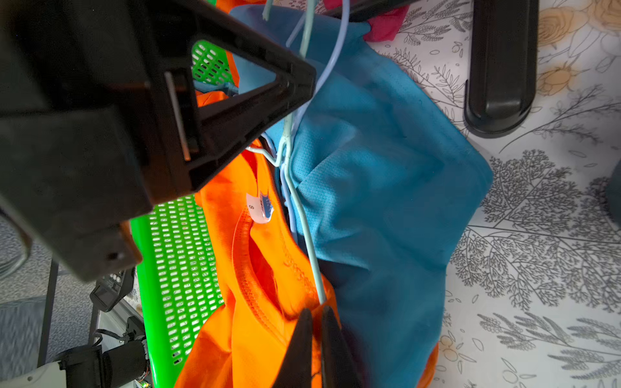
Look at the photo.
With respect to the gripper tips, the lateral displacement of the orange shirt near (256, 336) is 43 mm left.
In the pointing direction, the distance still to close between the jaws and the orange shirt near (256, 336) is 37 mm.
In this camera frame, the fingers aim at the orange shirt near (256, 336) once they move down.
